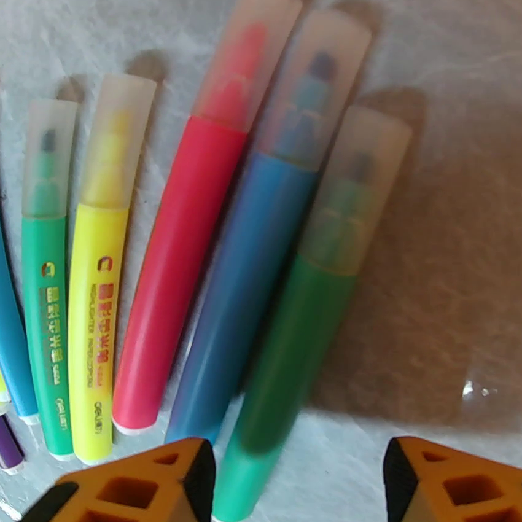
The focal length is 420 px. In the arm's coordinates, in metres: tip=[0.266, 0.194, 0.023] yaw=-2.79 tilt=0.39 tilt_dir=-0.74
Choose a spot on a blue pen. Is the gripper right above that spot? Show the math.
Blue pen: at (324, 62)
Spot straight below the gripper: (311, 404)
Offset right in the image ≈ 0.004 m
Offset up in the image ≈ 0.090 m
Image right, in the arm's axes = (cos(yaw), sin(yaw)) = (cos(-2.79), sin(-2.79)) = (-0.939, -0.344)
Image up, in the arm's axes = (-sin(yaw), cos(yaw)) = (0.344, -0.939)
Move = offset right * image right + offset up * image up = 0.004 * (-0.939, -0.344) + 0.090 * (0.344, -0.939) = (0.027, -0.086) m
Goal = tip + move = (0.266, 0.194) + (0.027, -0.086) = (0.293, 0.108) m
Length of the move = sqrt(0.027^2 + (-0.086)^2) = 0.090 m
Lined up (within 0.02 m)? 0.090 >= 0.02, so no
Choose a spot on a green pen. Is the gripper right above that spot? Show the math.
Green pen: at (51, 119)
Spot straight below the gripper: (311, 404)
Offset right in the image ≈ -0.077 m
Offset up in the image ≈ 0.084 m
Image right, in the arm's axes = (cos(yaw), sin(yaw)) = (cos(-2.79), sin(-2.79)) = (-0.939, -0.344)
Image up, in the arm's axes = (-sin(yaw), cos(yaw)) = (0.344, -0.939)
Move = offset right * image right + offset up * image up = -0.077 * (-0.939, -0.344) + 0.084 * (0.344, -0.939) = (0.101, -0.052) m
Goal = tip + move = (0.266, 0.194) + (0.101, -0.052) = (0.367, 0.142) m
Length of the move = sqrt(0.101^2 + (-0.052)^2) = 0.114 m
Lined up (within 0.02 m)? 0.114 >= 0.02, so no
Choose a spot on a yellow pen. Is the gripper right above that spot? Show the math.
Yellow pen: at (125, 102)
Spot straight below the gripper: (311, 404)
Offset right in the image ≈ -0.046 m
Offset up in the image ≈ 0.083 m
Image right, in the arm's axes = (cos(yaw), sin(yaw)) = (cos(-2.79), sin(-2.79)) = (-0.939, -0.344)
Image up, in the arm's axes = (-sin(yaw), cos(yaw)) = (0.344, -0.939)
Move = offset right * image right + offset up * image up = -0.046 * (-0.939, -0.344) + 0.083 * (0.344, -0.939) = (0.072, -0.062) m
Goal = tip + move = (0.266, 0.194) + (0.072, -0.062) = (0.338, 0.132) m
Length of the move = sqrt(0.072^2 + (-0.062)^2) = 0.095 m
Lined up (within 0.02 m)? 0.095 >= 0.02, so no
